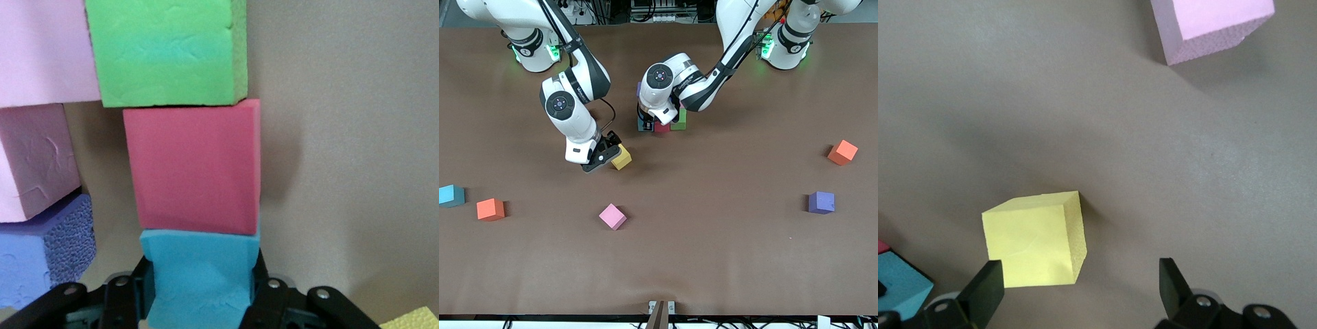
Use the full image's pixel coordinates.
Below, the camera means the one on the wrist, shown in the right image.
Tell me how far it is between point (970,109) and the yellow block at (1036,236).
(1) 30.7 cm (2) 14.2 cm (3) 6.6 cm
2

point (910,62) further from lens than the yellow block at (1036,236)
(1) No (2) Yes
2

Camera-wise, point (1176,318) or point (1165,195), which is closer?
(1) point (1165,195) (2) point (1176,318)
2

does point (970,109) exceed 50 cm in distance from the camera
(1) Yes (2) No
2

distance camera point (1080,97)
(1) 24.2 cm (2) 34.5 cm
1

